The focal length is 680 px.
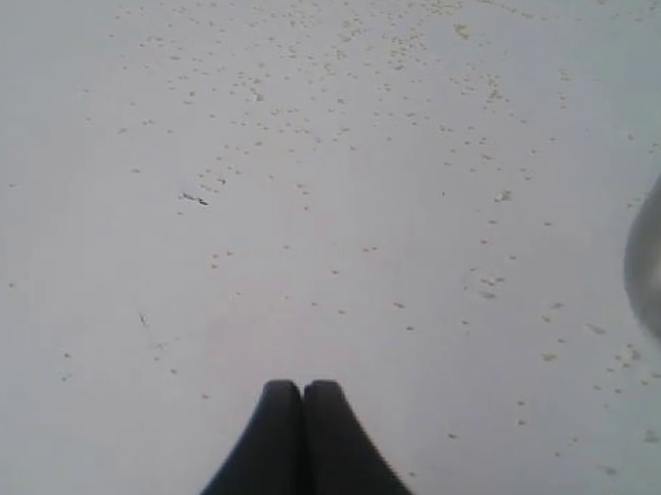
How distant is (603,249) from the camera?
301 mm

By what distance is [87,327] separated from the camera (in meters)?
0.278

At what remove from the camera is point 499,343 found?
27.0cm

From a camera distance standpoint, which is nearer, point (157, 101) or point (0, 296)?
point (0, 296)

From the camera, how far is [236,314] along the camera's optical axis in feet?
0.922

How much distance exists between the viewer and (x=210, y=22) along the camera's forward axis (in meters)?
0.433

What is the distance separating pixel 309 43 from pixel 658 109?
0.196 metres

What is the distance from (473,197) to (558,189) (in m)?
0.040

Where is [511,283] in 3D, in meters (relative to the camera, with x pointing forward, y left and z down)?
(0.290, -0.076, 0.015)

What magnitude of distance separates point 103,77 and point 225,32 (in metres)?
0.081

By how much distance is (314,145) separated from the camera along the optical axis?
352 millimetres

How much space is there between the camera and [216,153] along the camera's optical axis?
349 mm

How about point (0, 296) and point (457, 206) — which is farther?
point (457, 206)

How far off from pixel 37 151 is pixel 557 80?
0.929 feet

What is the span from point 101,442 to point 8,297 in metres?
0.087

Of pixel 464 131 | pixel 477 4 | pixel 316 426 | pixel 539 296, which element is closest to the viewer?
pixel 316 426

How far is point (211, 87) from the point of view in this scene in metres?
0.387

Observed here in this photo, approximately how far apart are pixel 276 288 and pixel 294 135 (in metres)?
0.102

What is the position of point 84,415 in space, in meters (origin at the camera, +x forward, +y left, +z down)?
(0.251, 0.092, 0.063)

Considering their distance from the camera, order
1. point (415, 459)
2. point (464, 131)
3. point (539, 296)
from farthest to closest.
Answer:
point (464, 131) > point (539, 296) > point (415, 459)

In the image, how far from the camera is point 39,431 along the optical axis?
0.809ft

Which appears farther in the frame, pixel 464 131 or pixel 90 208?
pixel 464 131

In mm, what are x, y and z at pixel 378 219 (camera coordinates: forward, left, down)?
(316, -22, -13)
